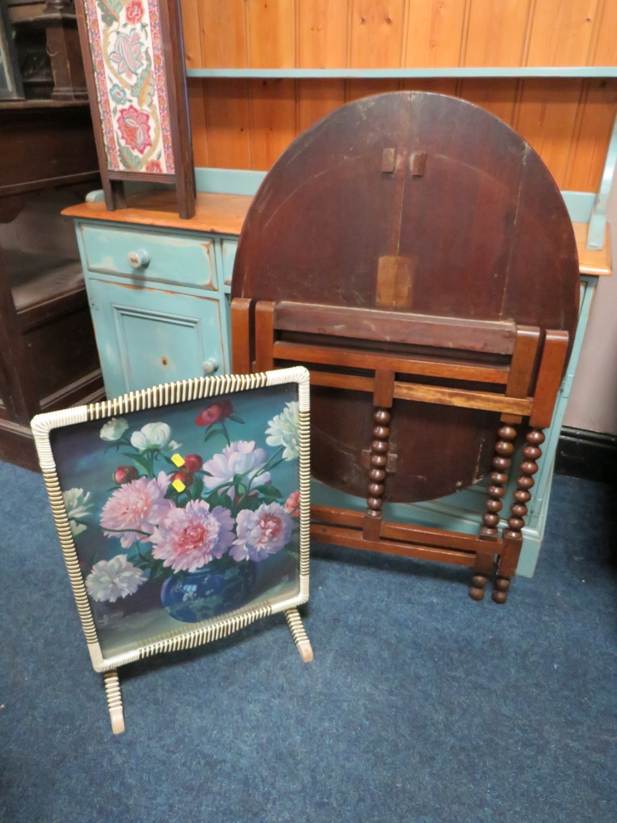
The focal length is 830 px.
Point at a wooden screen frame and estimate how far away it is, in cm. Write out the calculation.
Pixel: (205, 625)
Opposite edges: (123, 729), (195, 378)
Size in pixels = sqrt((195 - 123)^2 + (729 - 378)^2) = 358 px
Real size: about 65.8 cm
Depth = focal length * real size / size in pixels = 830 * 65.8 / 358 = 152.6 cm
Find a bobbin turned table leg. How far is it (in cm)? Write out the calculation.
Pixel: (493, 509)
Opposite edges: (476, 599), (507, 425)
Size in pixels = sqrt((507 - 476)^2 + (599 - 425)^2) = 177 px
Real size: about 36.5 cm
Depth = focal length * real size / size in pixels = 830 * 36.5 / 177 = 171.2 cm
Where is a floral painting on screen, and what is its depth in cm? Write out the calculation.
Pixel: (182, 509)
Opposite edges: (86, 591), (296, 418)
Size in pixels = sqrt((296 - 86)^2 + (591 - 418)^2) = 272 px
Real size: about 50.7 cm
Depth = focal length * real size / size in pixels = 830 * 50.7 / 272 = 154.7 cm
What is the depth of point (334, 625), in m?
1.80
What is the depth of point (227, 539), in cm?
160.6
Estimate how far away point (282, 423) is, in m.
1.57
